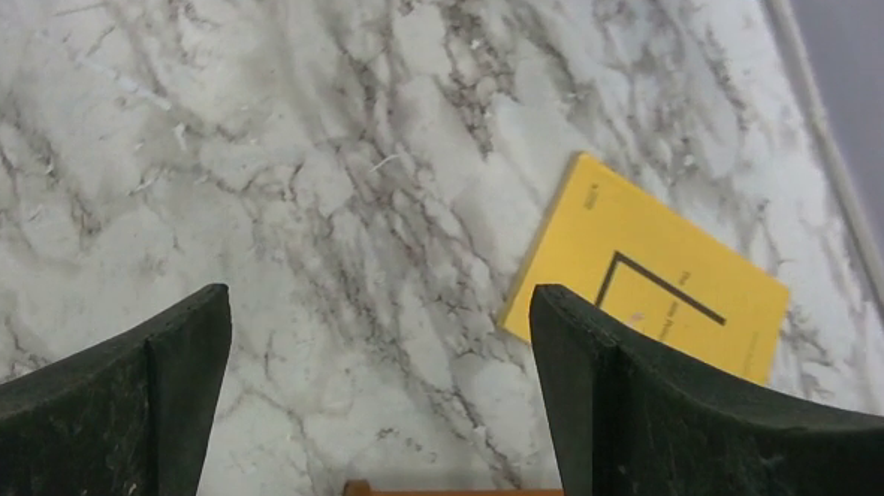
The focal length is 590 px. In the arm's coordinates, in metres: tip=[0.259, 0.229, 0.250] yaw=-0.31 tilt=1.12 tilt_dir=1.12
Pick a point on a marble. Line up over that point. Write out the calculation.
Marble: pixel (181, 99)
Where the gripper would land: (281, 328)
Error right in the picture: about -0.070 m
Error up in the picture: about 0.143 m
Picture right, in the arm's axes = (cos(yaw), sin(yaw)) = (cos(-0.31), sin(-0.31)) = (0.952, -0.305)
Picture up, in the arm's axes = (-sin(yaw), cos(yaw)) = (0.305, 0.952)
Move = error right * picture right + error up * picture up = -0.070 * (0.952, -0.305) + 0.143 * (0.305, 0.952) = (-0.023, 0.157) m
New position = tip + move = (0.259, 0.229) + (-0.023, 0.157) = (0.236, 0.386) m
Distance to move = sqrt((-0.023)^2 + 0.157^2) = 0.159 m
Lined up to begin with (within 0.02 m)? 0.159 >= 0.02, so no
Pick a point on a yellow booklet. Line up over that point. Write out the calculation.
Yellow booklet: pixel (612, 242)
Where the gripper would land: (281, 328)
Error right in the picture: about 0.234 m
Error up in the picture: about 0.063 m
Picture right, in the arm's axes = (cos(yaw), sin(yaw)) = (cos(-0.31), sin(-0.31)) = (0.952, -0.305)
Picture up, in the arm's axes = (-sin(yaw), cos(yaw)) = (0.305, 0.952)
Move = error right * picture right + error up * picture up = 0.234 * (0.952, -0.305) + 0.063 * (0.305, 0.952) = (0.242, -0.011) m
New position = tip + move = (0.259, 0.229) + (0.242, -0.011) = (0.501, 0.218) m
Distance to move = sqrt(0.242^2 + (-0.011)^2) = 0.242 m
Lined up to begin with (within 0.02 m)? 0.242 >= 0.02, so no
